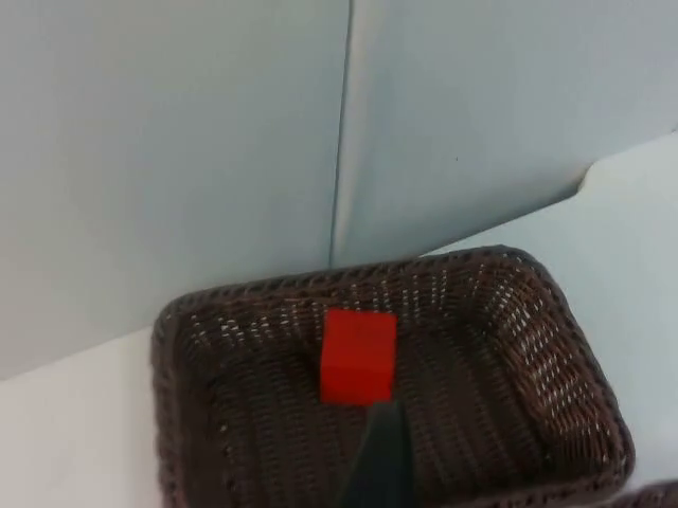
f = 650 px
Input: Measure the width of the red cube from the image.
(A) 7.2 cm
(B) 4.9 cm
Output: B
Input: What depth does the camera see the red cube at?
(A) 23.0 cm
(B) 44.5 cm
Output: B
